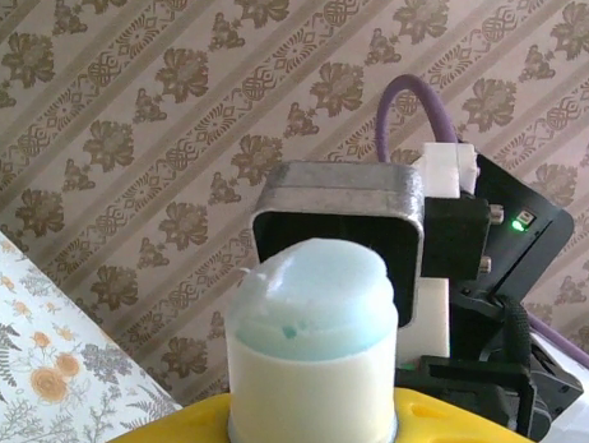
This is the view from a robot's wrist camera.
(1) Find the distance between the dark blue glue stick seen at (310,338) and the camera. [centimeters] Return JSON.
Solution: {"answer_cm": 5.9}
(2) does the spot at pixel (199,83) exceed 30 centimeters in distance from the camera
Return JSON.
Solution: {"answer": true}
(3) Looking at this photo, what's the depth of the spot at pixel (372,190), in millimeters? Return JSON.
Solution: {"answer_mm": 124}
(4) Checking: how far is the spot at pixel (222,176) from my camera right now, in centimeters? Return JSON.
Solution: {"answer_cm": 65.7}
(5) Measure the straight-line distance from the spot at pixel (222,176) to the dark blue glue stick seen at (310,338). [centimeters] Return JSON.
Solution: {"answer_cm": 61.0}
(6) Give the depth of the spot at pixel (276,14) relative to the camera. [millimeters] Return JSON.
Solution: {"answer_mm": 614}
